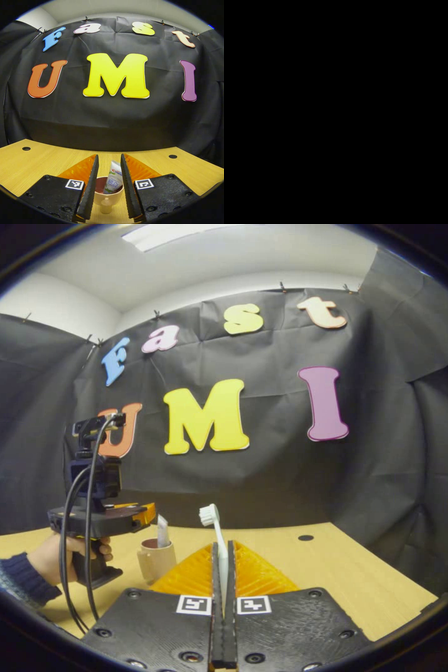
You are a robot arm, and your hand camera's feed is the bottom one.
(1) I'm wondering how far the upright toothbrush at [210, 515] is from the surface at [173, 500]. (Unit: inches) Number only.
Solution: 27.4
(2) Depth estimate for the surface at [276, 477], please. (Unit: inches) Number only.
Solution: 27.3
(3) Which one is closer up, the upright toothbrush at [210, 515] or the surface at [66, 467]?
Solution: upright toothbrush at [210, 515]
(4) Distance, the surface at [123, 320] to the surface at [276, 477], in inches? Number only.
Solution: 89.5
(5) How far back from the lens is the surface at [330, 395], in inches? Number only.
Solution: 23.2
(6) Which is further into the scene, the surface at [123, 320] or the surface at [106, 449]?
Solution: surface at [123, 320]
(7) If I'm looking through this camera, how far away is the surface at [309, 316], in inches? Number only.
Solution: 25.7
